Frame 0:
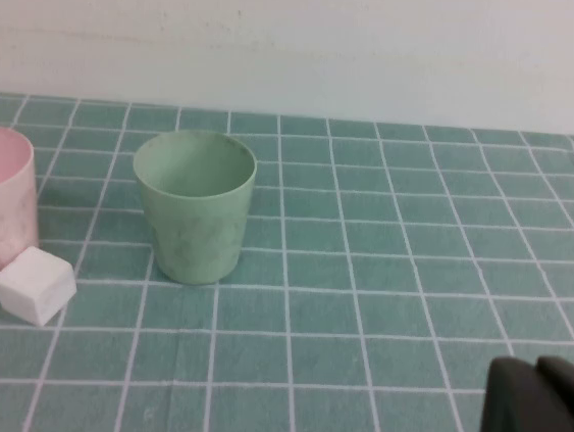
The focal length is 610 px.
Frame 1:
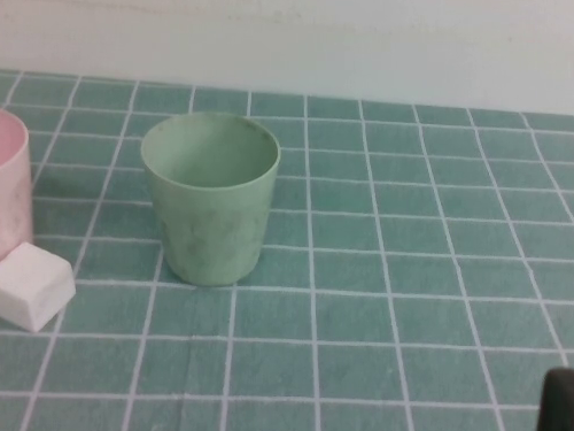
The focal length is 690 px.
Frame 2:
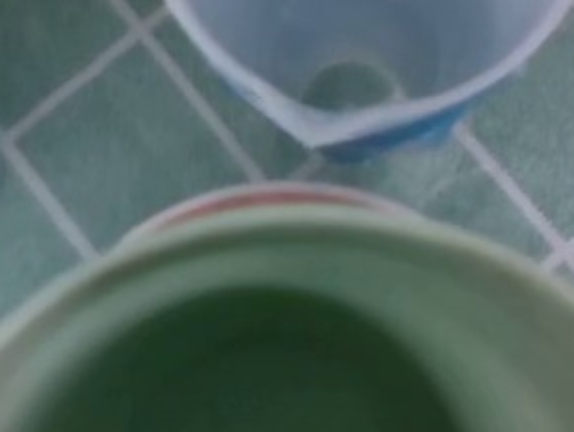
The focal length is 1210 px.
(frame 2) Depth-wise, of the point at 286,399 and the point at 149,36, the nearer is the point at 286,399.
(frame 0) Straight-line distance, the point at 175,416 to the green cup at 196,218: 11.8 centimetres.
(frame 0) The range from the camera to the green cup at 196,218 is 37.7 centimetres.
